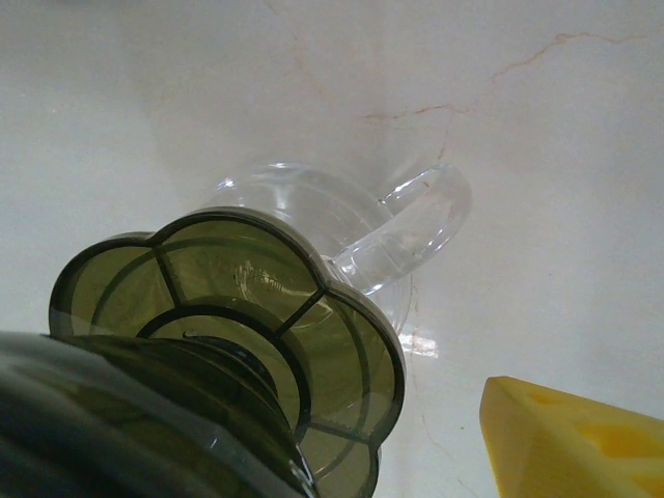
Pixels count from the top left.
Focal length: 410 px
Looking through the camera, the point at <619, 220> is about 6.9in away.
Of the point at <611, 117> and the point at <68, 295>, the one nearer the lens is the point at <68, 295>.
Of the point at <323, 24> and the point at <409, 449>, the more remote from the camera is the point at <409, 449>.
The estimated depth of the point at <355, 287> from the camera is 7.8in.
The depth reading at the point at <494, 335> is 7.7in.
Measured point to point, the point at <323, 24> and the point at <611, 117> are 5.0in apart.
